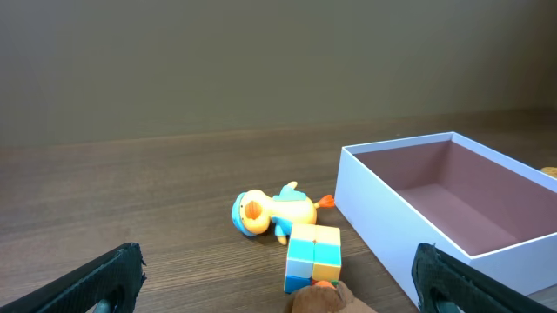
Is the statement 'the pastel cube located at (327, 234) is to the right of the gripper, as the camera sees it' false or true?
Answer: true
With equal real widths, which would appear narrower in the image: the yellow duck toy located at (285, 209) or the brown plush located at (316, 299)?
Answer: the yellow duck toy
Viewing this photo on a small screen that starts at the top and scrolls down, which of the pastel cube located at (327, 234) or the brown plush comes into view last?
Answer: the brown plush
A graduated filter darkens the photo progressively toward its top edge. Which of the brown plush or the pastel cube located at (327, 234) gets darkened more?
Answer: the pastel cube
